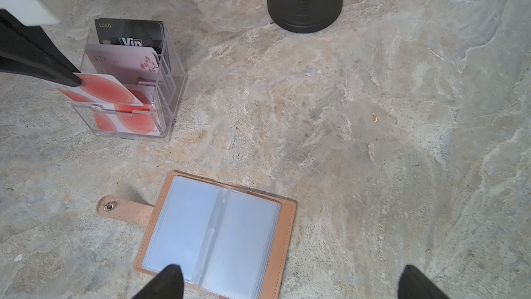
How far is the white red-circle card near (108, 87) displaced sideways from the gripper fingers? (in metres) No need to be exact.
left: 0.19m

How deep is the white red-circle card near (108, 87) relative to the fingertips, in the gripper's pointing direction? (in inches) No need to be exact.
about 7in

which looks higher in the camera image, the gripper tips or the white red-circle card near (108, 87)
the white red-circle card near (108, 87)

